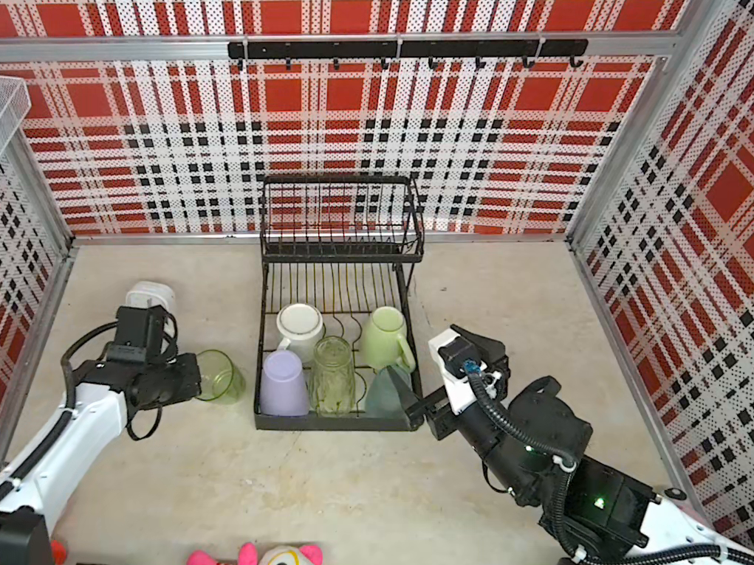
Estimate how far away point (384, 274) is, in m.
1.133
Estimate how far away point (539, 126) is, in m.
1.065
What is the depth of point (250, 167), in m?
1.147
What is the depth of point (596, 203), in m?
1.168
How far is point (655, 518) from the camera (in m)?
0.499
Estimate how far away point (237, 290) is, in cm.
116.0
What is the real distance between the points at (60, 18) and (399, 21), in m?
0.558
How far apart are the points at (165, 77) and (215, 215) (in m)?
0.360
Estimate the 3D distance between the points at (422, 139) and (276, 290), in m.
0.429
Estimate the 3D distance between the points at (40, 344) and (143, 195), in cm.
38.4
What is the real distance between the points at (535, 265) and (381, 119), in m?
0.484
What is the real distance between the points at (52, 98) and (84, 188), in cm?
21.9
